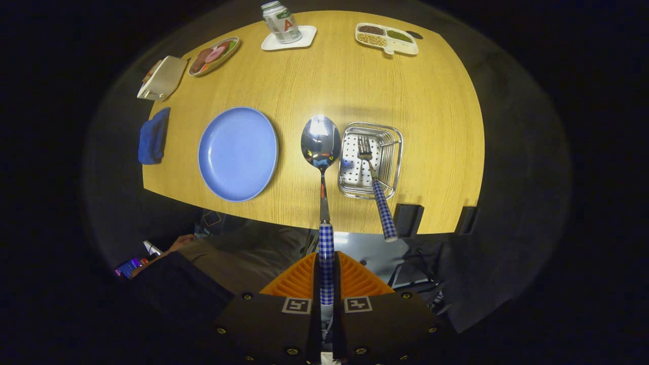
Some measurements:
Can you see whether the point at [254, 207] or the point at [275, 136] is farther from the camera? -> the point at [254, 207]
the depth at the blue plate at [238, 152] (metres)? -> 0.298m
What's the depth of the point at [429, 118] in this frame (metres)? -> 0.261m
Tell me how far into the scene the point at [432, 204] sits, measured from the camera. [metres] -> 0.296m
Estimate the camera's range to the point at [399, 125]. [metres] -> 0.271m
